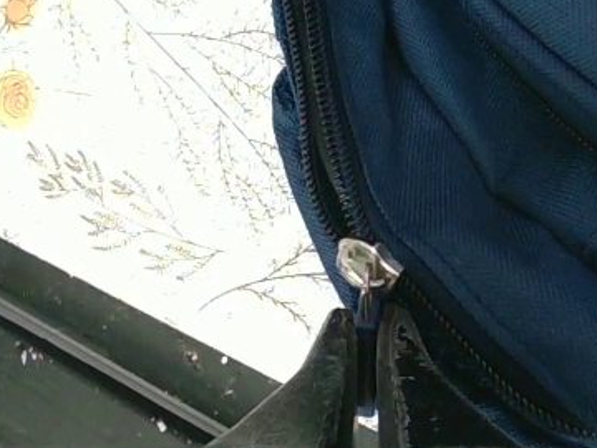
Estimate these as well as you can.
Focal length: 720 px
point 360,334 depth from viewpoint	126 mm
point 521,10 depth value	156 mm
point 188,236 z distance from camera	280 mm
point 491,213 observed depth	162 mm
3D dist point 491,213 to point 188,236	147 mm
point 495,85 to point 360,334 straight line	72 mm
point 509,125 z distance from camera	162 mm
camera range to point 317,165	145 mm
